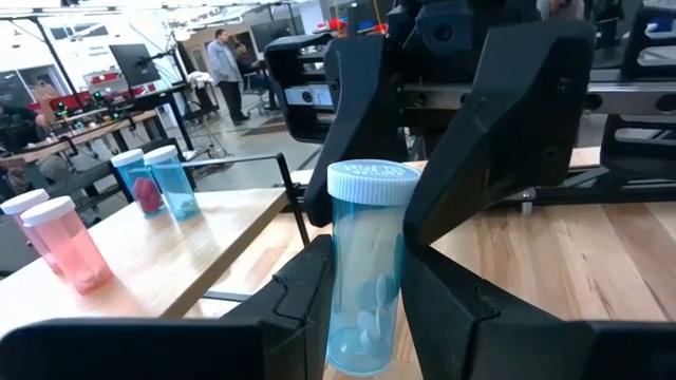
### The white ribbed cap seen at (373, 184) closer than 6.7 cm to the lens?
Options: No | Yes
No

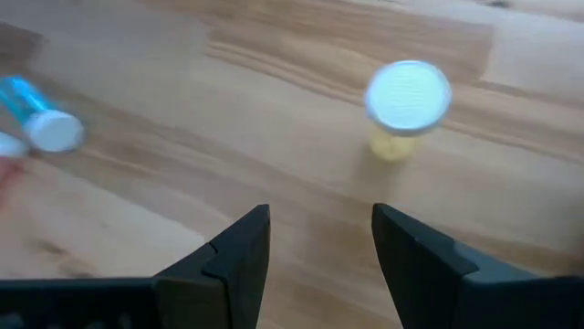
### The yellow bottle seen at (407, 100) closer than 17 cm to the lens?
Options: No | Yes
Yes

